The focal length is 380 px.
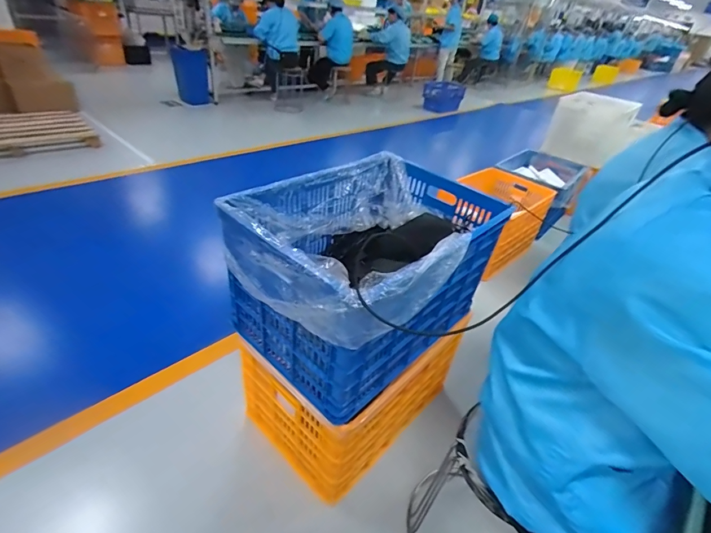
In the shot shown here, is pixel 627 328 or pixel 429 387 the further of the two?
pixel 429 387

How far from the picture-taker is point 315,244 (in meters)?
1.194

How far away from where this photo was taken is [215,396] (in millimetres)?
1358

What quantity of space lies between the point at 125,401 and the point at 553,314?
1.333 m

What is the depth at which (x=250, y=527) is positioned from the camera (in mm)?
1100

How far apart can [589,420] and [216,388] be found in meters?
1.206

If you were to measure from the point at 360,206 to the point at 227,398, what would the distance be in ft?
2.740

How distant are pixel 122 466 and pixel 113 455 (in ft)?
0.142

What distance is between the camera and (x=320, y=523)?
1.093 metres

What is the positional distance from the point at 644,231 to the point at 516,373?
288 millimetres

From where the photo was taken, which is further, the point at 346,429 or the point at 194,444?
the point at 194,444

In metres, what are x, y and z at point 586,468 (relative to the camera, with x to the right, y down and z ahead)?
(0.327, 0.286, 0.534)

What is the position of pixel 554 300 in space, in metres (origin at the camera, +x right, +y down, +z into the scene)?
(0.294, 0.050, 0.556)

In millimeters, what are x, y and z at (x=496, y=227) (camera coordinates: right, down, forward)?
(385, -105, 1027)

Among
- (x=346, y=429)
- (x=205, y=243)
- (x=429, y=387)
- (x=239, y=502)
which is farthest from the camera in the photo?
(x=205, y=243)

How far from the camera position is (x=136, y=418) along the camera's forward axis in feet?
4.088

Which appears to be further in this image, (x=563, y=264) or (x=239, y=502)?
(x=239, y=502)

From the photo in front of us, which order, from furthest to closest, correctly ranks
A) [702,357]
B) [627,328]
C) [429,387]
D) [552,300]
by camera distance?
[429,387] > [552,300] > [627,328] > [702,357]

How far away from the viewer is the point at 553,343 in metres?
0.559

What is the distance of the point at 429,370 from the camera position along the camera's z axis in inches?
48.07

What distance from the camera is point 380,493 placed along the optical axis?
1.156 m

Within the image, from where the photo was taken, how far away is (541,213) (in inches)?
90.87

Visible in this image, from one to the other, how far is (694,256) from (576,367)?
0.214 m
